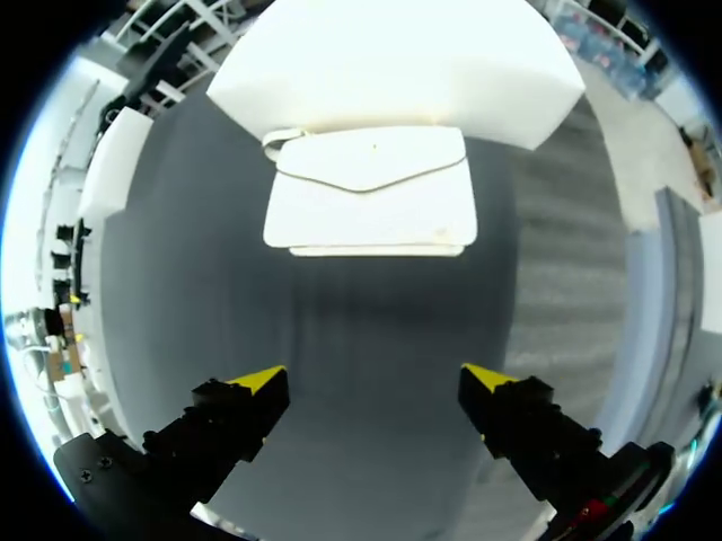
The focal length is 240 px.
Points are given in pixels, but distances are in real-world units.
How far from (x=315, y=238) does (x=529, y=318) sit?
0.811ft

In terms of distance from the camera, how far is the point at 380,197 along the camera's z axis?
0.198 meters

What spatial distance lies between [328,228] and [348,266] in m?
0.071

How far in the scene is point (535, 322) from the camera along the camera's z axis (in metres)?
0.230

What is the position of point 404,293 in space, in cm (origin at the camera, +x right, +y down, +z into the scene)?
(3.4, 1.5, 25.6)

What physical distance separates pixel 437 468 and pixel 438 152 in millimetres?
380

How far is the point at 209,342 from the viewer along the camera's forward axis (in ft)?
0.999

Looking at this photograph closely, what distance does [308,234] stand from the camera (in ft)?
0.677

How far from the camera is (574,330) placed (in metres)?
0.219

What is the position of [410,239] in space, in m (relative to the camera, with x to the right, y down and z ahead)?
(0.031, -0.033, 0.194)

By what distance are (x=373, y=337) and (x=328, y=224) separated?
0.132 metres

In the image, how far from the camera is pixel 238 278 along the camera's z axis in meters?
0.293

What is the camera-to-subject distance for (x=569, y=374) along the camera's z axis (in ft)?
0.714

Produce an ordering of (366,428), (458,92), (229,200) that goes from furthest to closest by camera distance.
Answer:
1. (229,200)
2. (366,428)
3. (458,92)

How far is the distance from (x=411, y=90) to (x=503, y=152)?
0.139 m

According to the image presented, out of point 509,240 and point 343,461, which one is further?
point 343,461

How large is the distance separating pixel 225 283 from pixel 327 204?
8.21 inches

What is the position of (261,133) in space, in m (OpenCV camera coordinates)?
(-0.150, -0.197, 0.252)

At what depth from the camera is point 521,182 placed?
23.3 centimetres

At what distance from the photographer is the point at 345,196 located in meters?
0.203

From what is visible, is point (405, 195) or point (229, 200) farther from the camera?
point (229, 200)

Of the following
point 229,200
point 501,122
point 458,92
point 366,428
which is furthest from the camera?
point 229,200
